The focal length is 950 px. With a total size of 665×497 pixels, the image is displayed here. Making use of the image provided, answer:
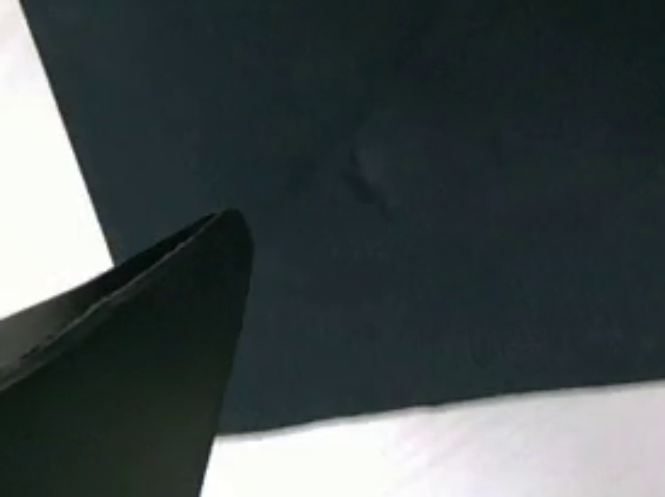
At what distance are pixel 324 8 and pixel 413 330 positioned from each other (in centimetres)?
7.9

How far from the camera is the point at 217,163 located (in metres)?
0.216

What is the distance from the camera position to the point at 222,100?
207 millimetres

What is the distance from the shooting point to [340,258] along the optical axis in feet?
0.723

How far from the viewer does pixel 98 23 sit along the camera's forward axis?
20.5cm

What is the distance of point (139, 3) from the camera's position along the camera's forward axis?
0.657ft

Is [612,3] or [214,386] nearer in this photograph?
[214,386]

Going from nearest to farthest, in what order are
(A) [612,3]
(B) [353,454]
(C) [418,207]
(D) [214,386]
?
(D) [214,386]
(A) [612,3]
(C) [418,207]
(B) [353,454]

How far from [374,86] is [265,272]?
0.182 ft

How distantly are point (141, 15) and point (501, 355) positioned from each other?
11.0 cm

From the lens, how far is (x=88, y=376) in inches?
4.03

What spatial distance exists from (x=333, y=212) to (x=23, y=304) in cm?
8.6

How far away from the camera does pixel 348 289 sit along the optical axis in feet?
0.737

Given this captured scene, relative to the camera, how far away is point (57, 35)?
0.209 meters

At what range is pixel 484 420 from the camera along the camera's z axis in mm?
236

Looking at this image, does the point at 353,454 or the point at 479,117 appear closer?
the point at 479,117

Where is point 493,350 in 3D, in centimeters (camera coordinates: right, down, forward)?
(3.8, 2.4, 22.3)

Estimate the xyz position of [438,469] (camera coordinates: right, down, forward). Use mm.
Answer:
(27, 56, 248)

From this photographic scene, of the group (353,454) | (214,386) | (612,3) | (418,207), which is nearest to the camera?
(214,386)

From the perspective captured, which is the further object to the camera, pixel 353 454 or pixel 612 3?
pixel 353 454

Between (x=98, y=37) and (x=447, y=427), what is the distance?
0.123m

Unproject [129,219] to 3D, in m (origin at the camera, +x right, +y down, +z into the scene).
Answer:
(-0.045, -0.007, 0.230)

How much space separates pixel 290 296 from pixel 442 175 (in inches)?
1.97
